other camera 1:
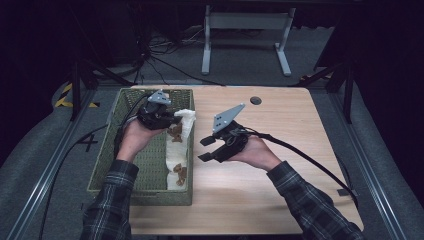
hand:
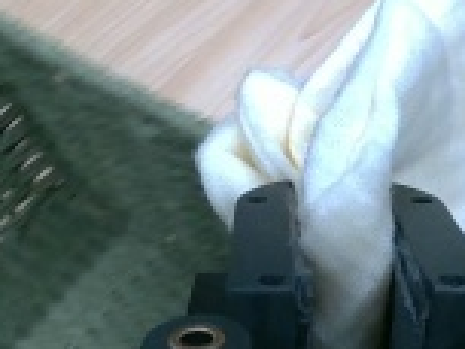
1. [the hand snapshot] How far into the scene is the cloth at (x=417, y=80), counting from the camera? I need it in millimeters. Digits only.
112
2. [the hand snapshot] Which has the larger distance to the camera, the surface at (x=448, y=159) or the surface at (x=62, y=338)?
surface at (x=62, y=338)
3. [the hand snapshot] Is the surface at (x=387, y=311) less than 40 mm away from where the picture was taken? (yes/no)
no
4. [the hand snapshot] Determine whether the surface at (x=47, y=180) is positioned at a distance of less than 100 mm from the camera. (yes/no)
no
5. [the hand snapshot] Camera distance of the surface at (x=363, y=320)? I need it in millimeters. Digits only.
92
